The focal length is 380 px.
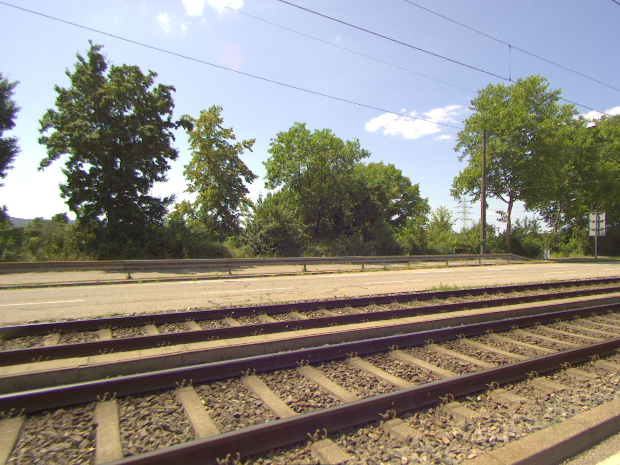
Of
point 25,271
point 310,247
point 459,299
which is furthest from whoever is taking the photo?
point 310,247

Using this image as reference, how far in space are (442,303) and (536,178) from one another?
35312 millimetres

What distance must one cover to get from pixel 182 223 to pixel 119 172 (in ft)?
15.6

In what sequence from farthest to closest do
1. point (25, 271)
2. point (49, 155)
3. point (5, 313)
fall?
point (49, 155) > point (25, 271) > point (5, 313)

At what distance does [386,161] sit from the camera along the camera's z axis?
79176 mm

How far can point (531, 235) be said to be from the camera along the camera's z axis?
4706 centimetres

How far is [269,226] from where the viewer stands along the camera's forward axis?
23176mm

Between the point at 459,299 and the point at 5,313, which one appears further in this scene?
the point at 459,299

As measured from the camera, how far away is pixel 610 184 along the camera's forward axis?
4253 cm

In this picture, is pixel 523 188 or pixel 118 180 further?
pixel 523 188

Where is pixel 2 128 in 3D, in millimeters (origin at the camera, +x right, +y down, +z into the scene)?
(-16404, -5368, 20899)

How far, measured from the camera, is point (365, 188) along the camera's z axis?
30.5 m

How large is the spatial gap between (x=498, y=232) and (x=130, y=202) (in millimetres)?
34295

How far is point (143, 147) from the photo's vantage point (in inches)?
760

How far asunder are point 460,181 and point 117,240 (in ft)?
109

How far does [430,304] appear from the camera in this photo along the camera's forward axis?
768 cm

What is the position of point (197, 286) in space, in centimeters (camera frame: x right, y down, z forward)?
(-371, 172, 1271)

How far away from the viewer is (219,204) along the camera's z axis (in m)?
26.0

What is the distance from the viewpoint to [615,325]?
6696 mm

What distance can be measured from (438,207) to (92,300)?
4055 centimetres

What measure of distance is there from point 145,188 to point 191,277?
677 centimetres

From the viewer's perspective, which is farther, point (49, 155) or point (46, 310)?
point (49, 155)

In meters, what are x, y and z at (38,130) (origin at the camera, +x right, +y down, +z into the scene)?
(-13.16, -4.78, 18.90)
